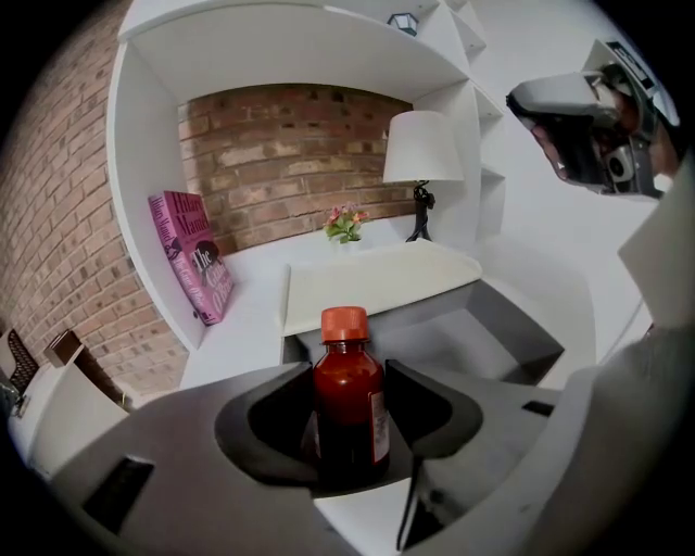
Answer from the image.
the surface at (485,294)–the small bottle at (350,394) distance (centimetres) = 19.8
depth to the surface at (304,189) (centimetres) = 45.3
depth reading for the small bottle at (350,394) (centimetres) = 7.7
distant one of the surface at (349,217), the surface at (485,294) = surface at (349,217)
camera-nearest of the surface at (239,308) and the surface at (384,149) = surface at (239,308)
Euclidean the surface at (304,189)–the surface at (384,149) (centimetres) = 34.3
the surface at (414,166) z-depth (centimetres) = 30.7
